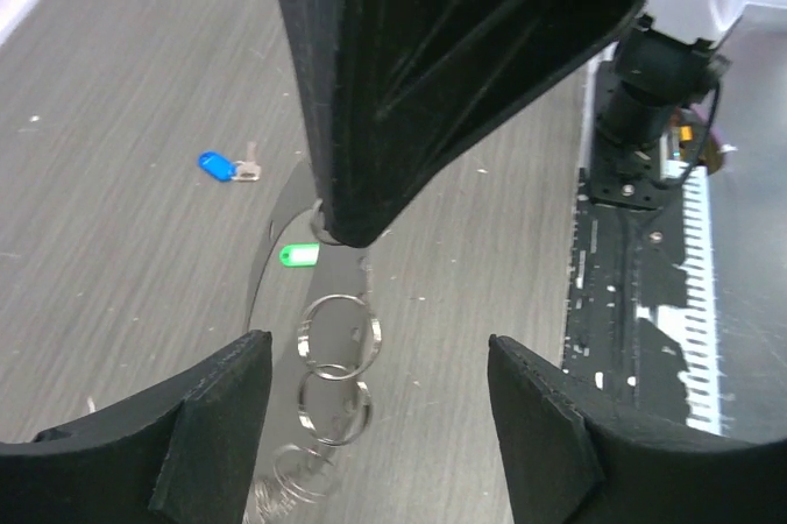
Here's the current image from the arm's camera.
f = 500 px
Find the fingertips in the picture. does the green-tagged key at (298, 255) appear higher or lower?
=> In the picture, the green-tagged key at (298, 255) appears higher than the fingertips.
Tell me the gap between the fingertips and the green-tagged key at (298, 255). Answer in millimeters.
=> Close to 337 mm.
